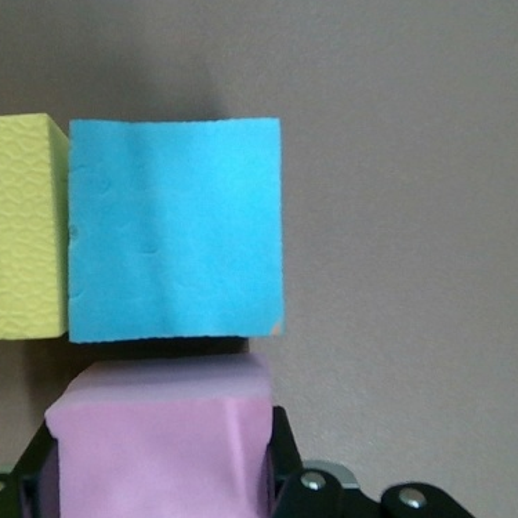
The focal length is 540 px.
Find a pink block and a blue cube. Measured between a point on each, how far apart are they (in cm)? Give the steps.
Pink block: pixel (165, 439), depth ≈ 13.1 cm
Blue cube: pixel (174, 202), depth ≈ 14.6 cm
Difference in the image plane ≈ 5.9 cm
Depth difference = 14.6 - 13.1 = 1.5 cm
Total distance = √(difference in the image plane² + depth difference²) = √(5.9² + 1.5²) = 6.1 cm
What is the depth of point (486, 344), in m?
0.21
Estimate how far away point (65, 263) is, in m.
0.15
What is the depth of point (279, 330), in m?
0.15
